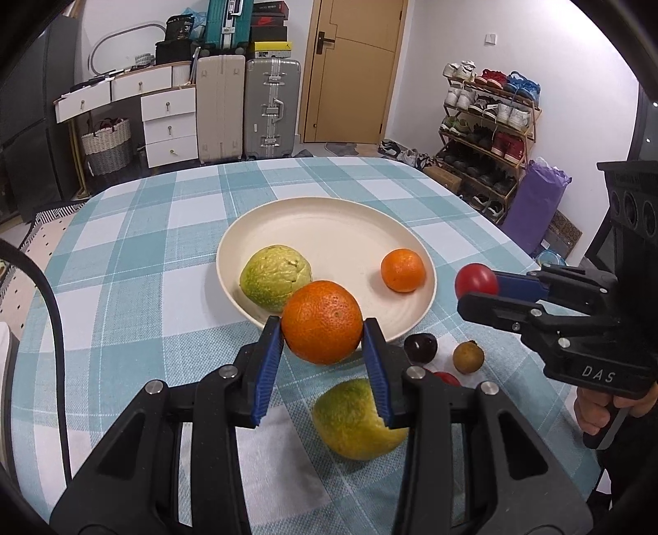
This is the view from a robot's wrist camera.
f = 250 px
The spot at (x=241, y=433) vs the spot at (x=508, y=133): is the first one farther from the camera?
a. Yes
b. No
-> b
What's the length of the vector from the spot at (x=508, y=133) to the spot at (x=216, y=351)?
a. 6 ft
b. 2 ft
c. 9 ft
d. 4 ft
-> a
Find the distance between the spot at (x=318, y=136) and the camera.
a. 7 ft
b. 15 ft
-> a
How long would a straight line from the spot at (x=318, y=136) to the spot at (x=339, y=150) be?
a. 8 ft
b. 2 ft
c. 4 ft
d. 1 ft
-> d
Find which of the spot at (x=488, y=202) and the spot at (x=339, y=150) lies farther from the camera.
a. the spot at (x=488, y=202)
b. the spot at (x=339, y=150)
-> b
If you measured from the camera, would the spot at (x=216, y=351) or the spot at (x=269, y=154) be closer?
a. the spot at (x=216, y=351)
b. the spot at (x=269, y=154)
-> a
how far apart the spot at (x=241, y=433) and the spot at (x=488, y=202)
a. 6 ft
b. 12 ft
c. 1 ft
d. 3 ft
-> a
